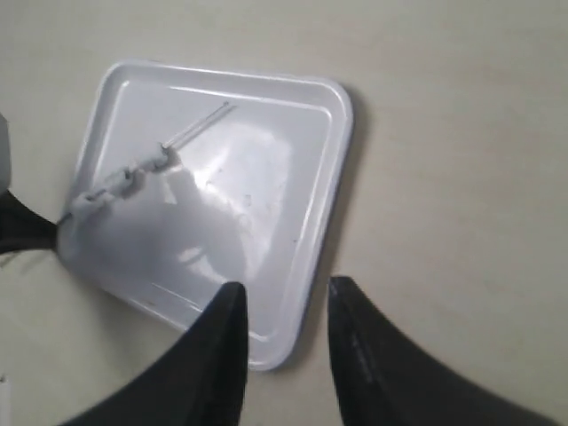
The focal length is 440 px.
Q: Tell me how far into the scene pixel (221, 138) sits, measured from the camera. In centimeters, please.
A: about 33.3cm
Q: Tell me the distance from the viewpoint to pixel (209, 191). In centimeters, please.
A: about 33.0cm
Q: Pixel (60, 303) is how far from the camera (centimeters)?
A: about 40.2cm
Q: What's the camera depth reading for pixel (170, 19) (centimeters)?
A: about 39.3cm
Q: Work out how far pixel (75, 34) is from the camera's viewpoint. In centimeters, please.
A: about 46.8cm
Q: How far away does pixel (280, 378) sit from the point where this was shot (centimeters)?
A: about 27.5cm
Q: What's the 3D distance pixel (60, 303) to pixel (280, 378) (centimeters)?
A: about 23.8cm
